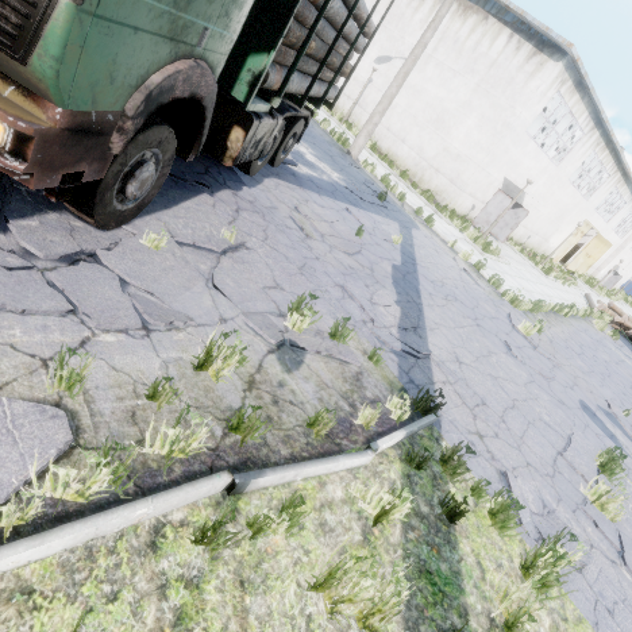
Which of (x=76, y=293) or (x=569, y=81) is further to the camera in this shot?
(x=569, y=81)

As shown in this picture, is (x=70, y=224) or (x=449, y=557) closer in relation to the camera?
(x=449, y=557)

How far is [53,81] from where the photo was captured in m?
2.74

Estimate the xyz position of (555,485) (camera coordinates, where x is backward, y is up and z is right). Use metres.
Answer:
(-5.77, -2.36, 3.36)

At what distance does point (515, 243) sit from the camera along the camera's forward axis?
26619 mm

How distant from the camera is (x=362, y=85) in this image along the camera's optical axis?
2401 cm

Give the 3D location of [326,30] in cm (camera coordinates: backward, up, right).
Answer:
(-680, 455, 19)

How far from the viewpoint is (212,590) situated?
2.63 m

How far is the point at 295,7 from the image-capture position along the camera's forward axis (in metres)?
4.64

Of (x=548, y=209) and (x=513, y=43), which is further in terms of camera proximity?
(x=548, y=209)

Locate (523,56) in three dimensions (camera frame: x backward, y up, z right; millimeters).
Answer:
(-17769, 11291, 9047)

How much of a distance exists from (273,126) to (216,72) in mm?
2540

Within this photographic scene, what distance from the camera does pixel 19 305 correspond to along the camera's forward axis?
11.2 ft

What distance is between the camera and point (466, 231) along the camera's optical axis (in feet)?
64.1

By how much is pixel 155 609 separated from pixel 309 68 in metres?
7.71

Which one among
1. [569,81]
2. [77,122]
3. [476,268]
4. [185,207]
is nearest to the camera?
[77,122]

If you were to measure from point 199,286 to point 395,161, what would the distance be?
783 inches

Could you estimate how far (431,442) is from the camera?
4.97 meters

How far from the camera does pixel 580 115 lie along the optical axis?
20351 millimetres

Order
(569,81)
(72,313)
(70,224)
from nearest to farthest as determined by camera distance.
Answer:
(72,313) < (70,224) < (569,81)

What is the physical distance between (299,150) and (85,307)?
34.1 ft

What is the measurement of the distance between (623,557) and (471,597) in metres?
3.20

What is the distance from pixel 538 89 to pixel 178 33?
61.8ft
